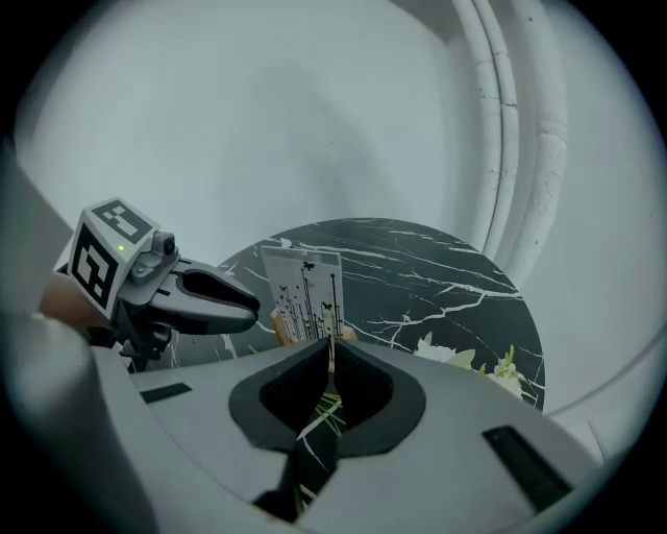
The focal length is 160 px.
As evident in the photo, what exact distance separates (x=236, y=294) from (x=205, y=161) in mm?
594

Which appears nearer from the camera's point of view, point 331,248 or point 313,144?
point 331,248

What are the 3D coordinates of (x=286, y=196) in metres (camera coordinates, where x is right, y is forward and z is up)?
(-0.181, 0.546, 0.255)

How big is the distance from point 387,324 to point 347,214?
0.50 meters

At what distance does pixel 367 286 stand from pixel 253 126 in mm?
616

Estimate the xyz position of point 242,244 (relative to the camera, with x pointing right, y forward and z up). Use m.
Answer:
(-0.393, 0.610, 0.086)

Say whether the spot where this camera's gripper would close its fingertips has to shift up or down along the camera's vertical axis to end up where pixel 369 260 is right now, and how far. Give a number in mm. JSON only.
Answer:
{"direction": "up", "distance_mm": 63}

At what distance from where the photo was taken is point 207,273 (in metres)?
0.16

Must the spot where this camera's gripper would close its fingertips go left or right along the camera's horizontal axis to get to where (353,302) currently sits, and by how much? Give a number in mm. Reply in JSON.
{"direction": "right", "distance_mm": 38}

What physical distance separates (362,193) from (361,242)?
27.7 cm

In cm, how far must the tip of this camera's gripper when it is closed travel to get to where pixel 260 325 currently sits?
17.8

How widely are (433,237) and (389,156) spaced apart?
1.214 feet

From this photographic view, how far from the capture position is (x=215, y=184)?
46.4 centimetres

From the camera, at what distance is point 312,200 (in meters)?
0.57

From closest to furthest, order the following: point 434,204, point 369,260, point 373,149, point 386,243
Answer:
point 369,260, point 386,243, point 373,149, point 434,204

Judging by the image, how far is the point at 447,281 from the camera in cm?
24.4

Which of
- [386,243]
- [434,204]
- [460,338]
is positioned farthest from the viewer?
[434,204]

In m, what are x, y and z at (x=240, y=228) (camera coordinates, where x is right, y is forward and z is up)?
(-0.384, 0.575, 0.146)

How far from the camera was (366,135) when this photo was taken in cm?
46.4

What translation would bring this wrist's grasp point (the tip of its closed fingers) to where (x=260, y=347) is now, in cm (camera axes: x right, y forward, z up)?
(-10.1, 9.3, -6.7)

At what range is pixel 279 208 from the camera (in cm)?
56.3

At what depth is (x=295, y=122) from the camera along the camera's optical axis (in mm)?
413

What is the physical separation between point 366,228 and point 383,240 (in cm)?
10.0

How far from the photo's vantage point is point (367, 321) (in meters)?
0.21

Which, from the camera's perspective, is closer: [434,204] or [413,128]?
[413,128]

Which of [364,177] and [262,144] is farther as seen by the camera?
[364,177]

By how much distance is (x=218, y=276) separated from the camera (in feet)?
0.55
